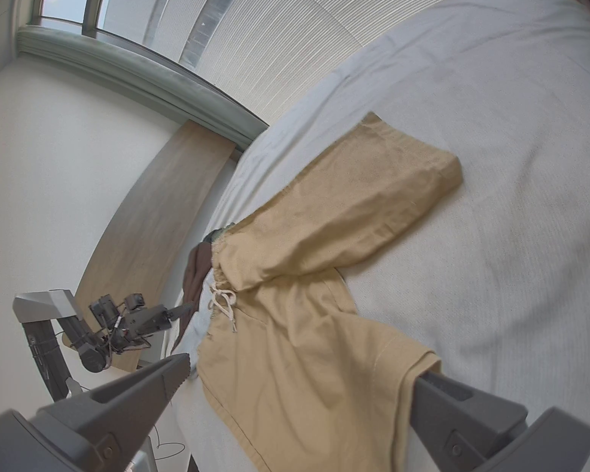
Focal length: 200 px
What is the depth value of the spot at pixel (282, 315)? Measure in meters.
approximately 0.228m
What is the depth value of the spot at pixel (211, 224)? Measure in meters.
approximately 0.917m
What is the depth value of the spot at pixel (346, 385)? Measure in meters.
approximately 0.133m
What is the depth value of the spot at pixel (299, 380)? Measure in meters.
approximately 0.172m
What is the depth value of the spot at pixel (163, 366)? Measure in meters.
approximately 0.062m
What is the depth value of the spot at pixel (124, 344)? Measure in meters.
approximately 0.280m
